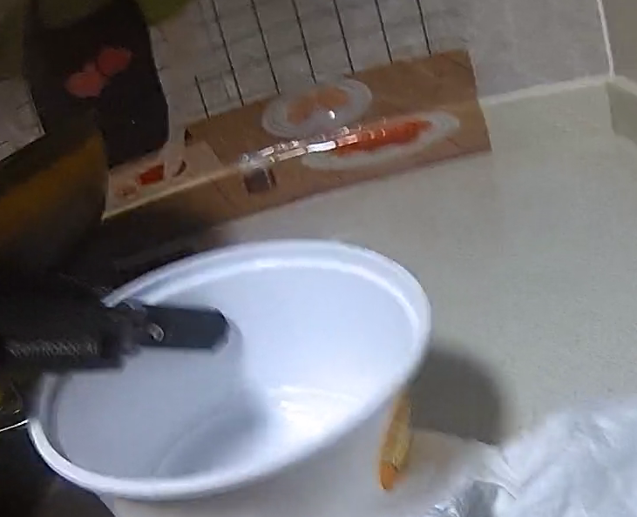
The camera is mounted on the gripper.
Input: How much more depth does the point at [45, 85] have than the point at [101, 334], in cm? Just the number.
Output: 47.2
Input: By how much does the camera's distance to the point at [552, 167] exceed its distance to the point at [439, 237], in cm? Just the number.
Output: 7.8
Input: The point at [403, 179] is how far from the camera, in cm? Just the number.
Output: 65.4
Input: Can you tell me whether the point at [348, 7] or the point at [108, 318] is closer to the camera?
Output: point at [108, 318]
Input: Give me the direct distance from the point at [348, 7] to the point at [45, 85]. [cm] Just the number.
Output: 35.3
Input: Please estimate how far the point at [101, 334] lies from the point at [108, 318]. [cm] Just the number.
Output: 1.0
